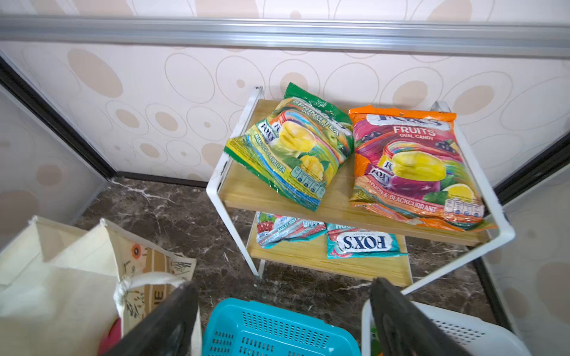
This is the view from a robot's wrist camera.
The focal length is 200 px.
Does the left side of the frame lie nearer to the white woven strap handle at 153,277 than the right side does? yes
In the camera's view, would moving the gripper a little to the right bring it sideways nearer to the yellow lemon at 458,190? yes
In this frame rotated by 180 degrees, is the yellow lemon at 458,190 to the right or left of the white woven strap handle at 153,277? left
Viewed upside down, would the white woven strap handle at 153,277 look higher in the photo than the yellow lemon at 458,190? yes
